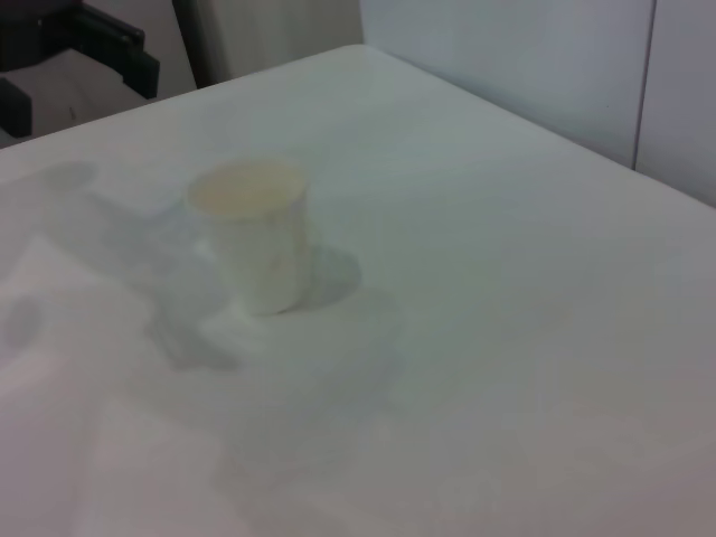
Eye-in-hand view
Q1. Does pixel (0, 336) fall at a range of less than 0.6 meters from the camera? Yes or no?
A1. yes

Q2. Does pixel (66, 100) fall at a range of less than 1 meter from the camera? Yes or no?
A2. no

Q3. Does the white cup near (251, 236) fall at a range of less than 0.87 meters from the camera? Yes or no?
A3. yes

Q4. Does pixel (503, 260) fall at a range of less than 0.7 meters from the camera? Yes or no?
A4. yes

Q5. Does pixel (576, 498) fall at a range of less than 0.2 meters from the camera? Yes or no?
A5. no

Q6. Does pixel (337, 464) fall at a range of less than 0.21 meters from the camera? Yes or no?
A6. no

